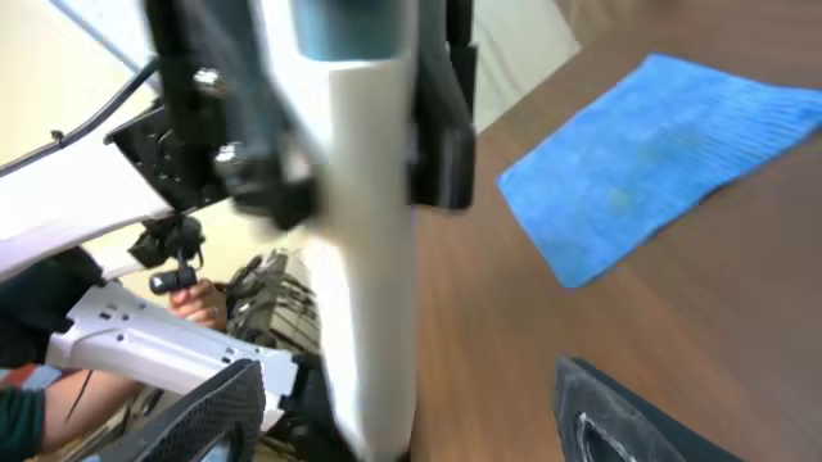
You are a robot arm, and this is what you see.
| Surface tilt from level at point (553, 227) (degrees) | 1 |
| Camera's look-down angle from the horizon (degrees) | 27 |
